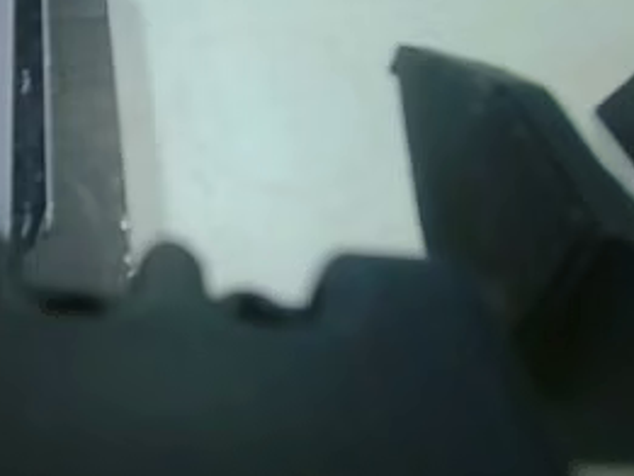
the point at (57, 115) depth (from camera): 0.153 metres.
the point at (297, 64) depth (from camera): 0.212 metres.
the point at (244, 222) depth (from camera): 0.186 metres.
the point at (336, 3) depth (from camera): 0.226 metres.
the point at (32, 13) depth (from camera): 0.161 metres.
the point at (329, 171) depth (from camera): 0.199 metres.
